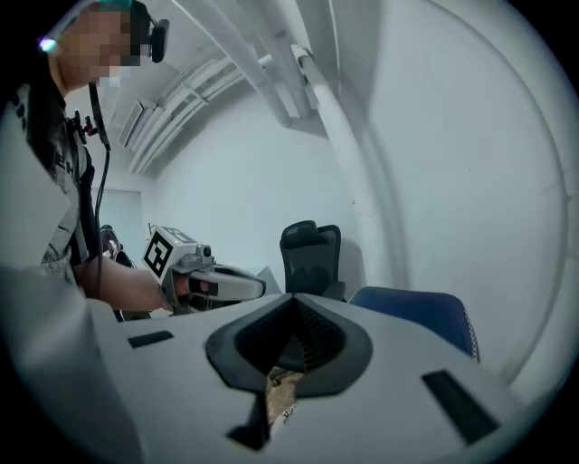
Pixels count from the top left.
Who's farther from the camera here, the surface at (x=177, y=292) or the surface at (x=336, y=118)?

the surface at (x=336, y=118)

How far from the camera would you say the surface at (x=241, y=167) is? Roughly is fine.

1.22 m

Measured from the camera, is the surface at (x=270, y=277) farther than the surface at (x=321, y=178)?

yes

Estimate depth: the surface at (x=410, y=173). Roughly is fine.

0.40 m

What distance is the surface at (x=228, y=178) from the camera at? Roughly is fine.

1.28 m

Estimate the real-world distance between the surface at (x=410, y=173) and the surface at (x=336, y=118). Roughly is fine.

0.38 m

